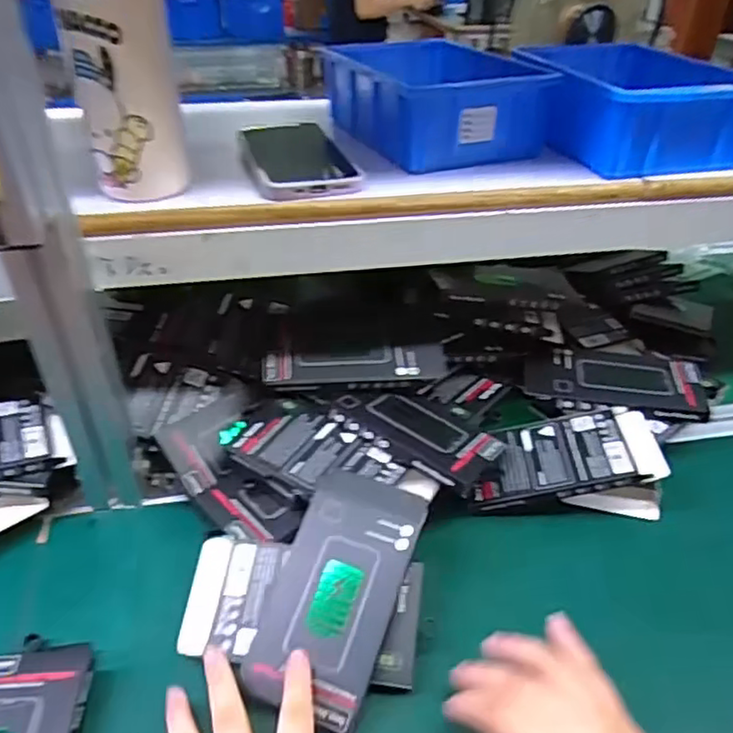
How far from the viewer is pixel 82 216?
41.4 centimetres

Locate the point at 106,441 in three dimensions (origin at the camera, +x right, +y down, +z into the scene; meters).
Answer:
(-0.195, 0.056, 0.478)

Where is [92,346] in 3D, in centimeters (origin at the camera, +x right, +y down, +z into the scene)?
(-18.8, -1.4, 43.7)

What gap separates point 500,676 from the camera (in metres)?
0.359

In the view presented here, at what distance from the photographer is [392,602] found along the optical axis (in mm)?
410

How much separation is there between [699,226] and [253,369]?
920 mm

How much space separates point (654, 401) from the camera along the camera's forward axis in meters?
0.545

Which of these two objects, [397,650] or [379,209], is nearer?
[397,650]

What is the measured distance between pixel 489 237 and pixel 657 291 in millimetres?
702

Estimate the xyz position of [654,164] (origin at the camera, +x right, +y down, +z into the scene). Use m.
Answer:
(0.217, -0.152, 0.479)

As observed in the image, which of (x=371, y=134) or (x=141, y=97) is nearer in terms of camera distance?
(x=141, y=97)

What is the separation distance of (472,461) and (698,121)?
300 mm

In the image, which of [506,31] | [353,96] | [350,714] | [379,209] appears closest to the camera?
[350,714]

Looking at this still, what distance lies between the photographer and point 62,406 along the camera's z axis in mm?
449

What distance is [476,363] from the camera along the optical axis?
614 millimetres

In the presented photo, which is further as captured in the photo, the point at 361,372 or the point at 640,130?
the point at 361,372

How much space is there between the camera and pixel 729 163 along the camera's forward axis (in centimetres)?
49.9

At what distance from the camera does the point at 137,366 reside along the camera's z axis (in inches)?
21.78

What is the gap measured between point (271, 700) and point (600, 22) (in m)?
1.447

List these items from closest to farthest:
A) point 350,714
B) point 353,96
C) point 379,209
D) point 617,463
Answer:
1. point 350,714
2. point 379,209
3. point 617,463
4. point 353,96

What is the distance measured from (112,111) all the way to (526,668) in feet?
1.374

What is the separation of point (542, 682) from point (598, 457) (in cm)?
20.4

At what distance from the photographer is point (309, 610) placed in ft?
1.331
